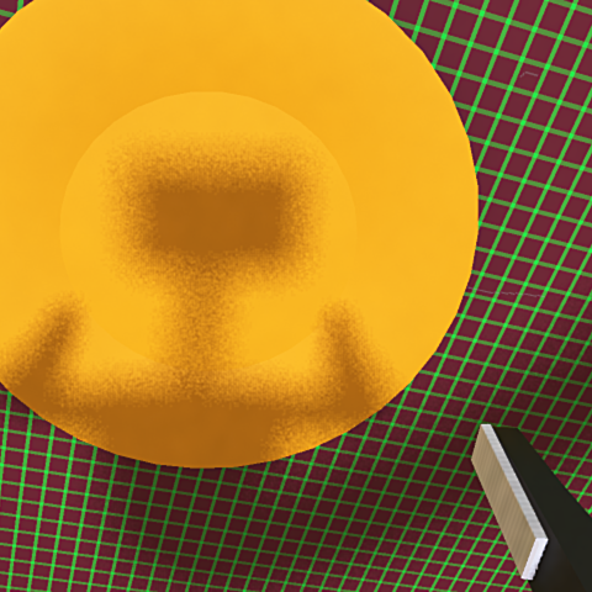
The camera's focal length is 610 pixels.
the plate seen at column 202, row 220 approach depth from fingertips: 15.1cm
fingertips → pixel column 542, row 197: 21.3cm
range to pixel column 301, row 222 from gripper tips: 15.8cm
